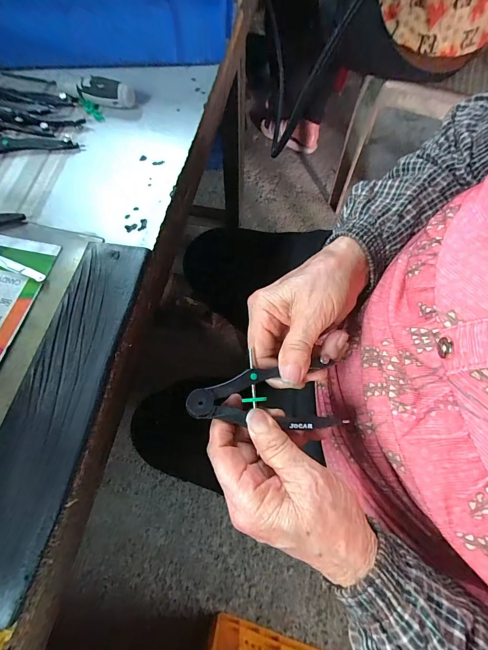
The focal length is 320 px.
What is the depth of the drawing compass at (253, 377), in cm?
22.7
